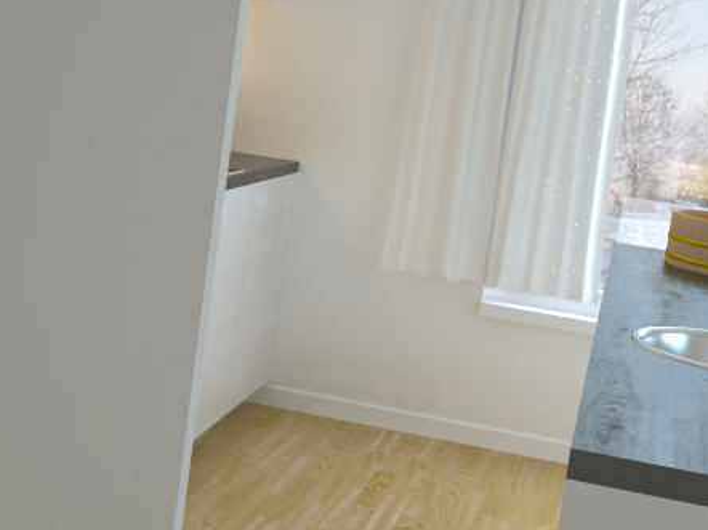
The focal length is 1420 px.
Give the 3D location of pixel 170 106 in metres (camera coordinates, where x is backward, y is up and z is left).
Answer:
(-0.92, 0.10, 0.12)

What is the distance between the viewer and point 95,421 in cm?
96

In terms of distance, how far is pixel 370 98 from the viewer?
5.27 meters

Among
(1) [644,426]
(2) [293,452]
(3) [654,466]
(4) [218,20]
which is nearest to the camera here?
(4) [218,20]

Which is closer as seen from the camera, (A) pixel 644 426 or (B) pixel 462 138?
(A) pixel 644 426

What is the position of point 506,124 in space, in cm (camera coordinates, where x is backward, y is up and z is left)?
(-513, 51, -55)

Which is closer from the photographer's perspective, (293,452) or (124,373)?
(124,373)

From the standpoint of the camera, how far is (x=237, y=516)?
4207 mm

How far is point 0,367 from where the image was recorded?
0.97 m

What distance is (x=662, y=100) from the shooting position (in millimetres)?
5152

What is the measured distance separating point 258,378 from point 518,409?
0.97 meters

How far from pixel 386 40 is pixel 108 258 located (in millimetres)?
4372

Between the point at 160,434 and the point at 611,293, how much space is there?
2.29m

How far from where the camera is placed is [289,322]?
5.44 meters

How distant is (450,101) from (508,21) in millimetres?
353

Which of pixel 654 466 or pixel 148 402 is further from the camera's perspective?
pixel 654 466

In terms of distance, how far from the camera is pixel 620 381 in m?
2.24

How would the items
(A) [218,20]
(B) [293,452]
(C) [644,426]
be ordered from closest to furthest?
(A) [218,20], (C) [644,426], (B) [293,452]

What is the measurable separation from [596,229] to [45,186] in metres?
4.30

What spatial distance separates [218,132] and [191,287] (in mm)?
105

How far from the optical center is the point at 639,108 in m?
5.17

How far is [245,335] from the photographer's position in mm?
4995

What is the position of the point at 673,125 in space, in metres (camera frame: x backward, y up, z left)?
(-5.15, 0.51, -1.15)
